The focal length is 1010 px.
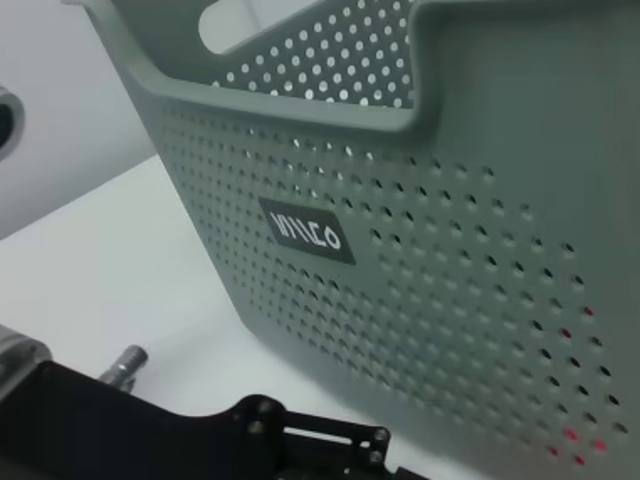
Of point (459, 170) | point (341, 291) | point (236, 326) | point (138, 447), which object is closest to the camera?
point (459, 170)

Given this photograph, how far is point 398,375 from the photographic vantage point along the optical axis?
1.242ft

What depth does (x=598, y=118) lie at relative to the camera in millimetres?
230

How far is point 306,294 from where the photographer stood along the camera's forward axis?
0.409 meters

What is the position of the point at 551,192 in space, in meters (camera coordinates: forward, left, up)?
(0.255, -0.058, 0.012)

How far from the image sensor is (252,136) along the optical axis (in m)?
0.358

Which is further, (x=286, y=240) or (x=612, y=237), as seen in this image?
(x=286, y=240)

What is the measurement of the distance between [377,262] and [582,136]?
11.7 cm

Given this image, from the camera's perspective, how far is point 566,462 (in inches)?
12.72

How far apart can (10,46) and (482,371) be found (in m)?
0.608

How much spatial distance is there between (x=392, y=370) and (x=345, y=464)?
0.042 meters

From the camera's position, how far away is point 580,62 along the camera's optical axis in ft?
0.734

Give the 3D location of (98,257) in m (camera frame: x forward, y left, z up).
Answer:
(0.696, 0.151, -0.012)

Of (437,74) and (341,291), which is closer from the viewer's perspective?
(437,74)

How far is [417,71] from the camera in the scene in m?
0.257

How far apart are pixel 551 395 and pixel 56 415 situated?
0.522 ft

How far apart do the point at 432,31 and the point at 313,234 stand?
5.34 inches

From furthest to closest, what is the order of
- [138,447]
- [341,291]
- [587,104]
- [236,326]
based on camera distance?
[236,326], [341,291], [138,447], [587,104]

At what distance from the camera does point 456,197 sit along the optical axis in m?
0.285

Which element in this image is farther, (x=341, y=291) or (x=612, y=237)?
(x=341, y=291)

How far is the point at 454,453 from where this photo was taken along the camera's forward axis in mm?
383

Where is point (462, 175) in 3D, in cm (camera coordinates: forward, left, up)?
(27.7, -3.9, 1.8)

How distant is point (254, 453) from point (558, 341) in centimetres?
10.3
